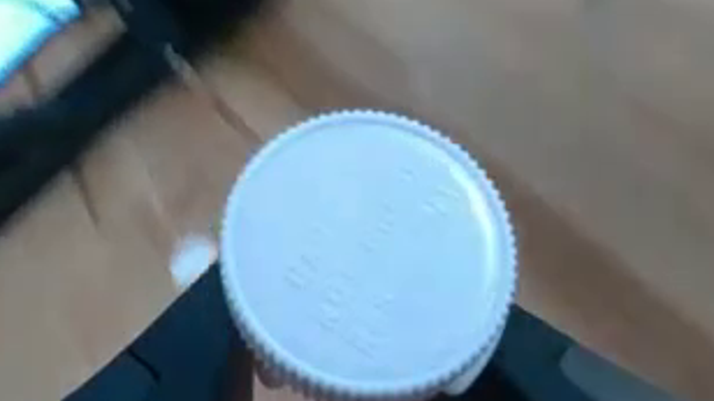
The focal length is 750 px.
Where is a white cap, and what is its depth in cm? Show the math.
Pixel: (367, 232)
Endpoints: (221, 259), (513, 259)
Span in pixels = 513 - 221 = 292 px
Actual span: about 2.7 cm
Depth = focal length * actual span / span in pixels = 750 * 2.7 / 292 = 6.9 cm
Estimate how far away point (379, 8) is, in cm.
51.5
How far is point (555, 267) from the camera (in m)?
0.360
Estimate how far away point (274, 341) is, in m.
0.065
